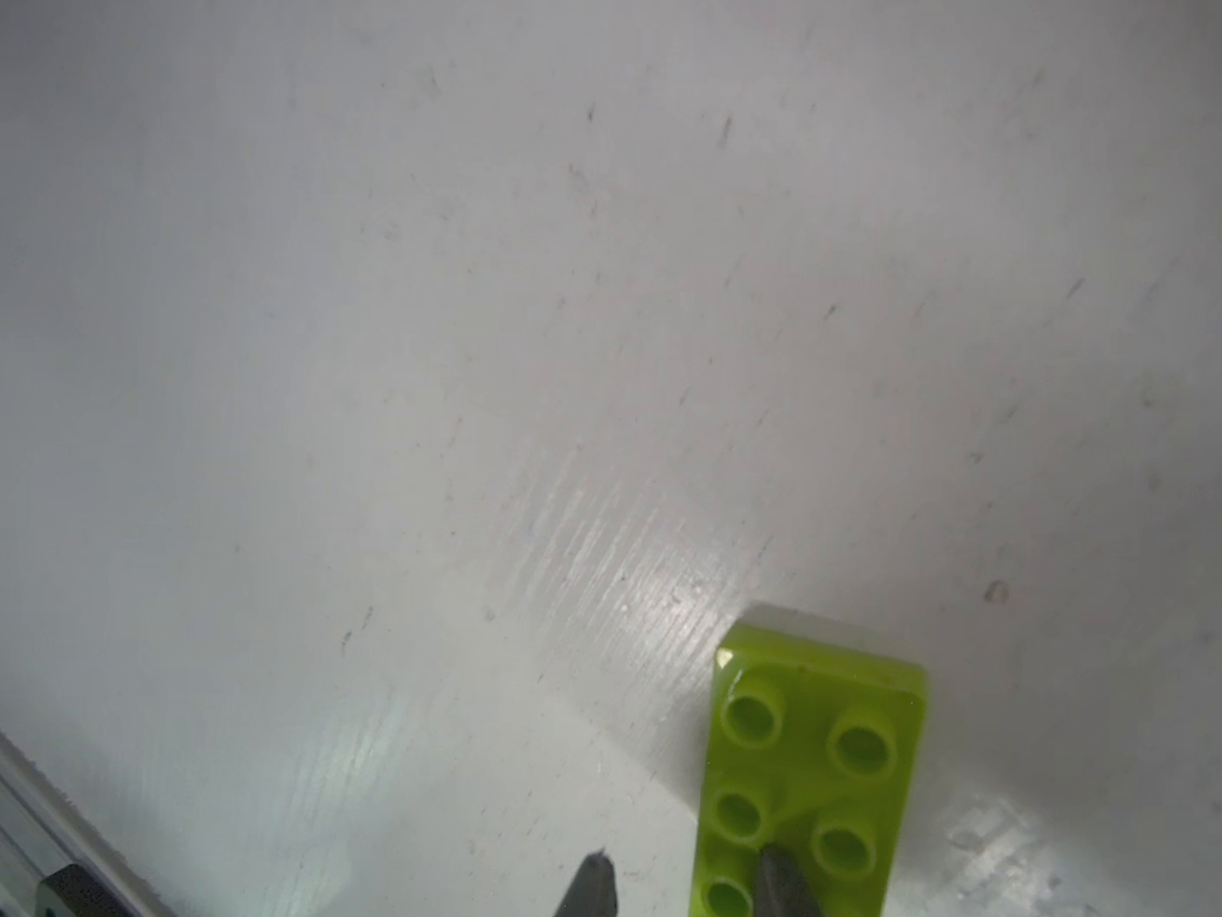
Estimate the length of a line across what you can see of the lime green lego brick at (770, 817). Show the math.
Actual span ≈ 3.0 cm
Edge pixels: (699, 810), (899, 831)
Span in pixels = √((899 - 699)² + (831 - 810)²) = 201 px
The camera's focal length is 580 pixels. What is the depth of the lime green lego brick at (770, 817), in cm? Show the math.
Distance from the camera = focal length × actual span / span in pixels = 580 × 3.0 / 201 = 8.7 cm
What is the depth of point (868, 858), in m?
0.09
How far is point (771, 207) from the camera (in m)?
0.08
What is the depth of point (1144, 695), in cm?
8.0
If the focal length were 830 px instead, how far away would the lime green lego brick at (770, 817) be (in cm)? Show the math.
Distance from the camera = focal length × actual span / span in pixels = 830 × 3.0 / 201 = 12.4 cm
